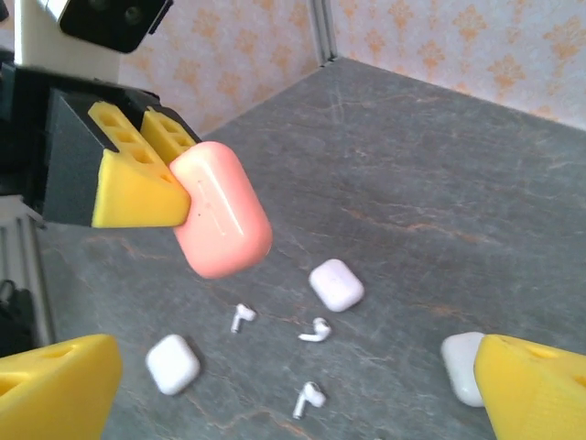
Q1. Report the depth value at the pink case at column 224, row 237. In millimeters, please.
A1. That's 153mm.

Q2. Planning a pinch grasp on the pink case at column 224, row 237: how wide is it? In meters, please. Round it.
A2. I'd put it at 0.04m.

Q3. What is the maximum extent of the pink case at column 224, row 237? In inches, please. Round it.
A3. around 2in

